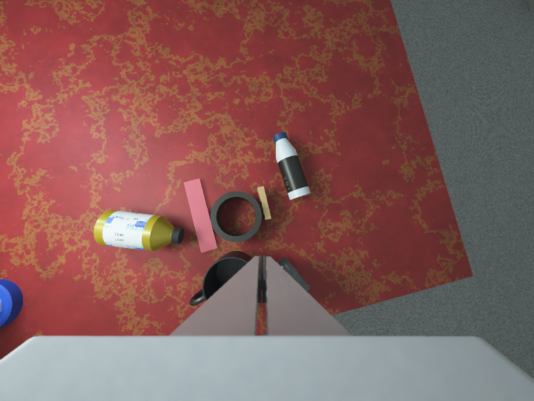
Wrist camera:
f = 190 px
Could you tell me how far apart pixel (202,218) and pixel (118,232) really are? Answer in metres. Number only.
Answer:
0.142
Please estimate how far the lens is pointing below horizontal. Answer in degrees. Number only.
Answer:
83
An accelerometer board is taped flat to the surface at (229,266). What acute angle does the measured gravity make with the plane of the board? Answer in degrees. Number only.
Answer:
90
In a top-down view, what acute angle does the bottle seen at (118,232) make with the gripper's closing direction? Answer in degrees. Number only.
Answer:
7
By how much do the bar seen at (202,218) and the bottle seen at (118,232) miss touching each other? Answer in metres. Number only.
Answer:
0.023
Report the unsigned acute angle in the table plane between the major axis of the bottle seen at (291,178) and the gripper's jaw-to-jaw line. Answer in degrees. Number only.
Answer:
71
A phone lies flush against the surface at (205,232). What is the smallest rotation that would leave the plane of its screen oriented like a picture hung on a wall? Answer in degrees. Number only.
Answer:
90
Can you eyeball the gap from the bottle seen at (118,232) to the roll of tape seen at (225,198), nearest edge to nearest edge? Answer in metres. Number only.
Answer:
0.058
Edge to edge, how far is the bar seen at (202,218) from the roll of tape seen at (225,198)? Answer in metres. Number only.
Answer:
0.009
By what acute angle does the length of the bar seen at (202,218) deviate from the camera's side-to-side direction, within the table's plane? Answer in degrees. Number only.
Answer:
74
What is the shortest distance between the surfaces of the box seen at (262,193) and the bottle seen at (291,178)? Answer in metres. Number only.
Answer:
0.046
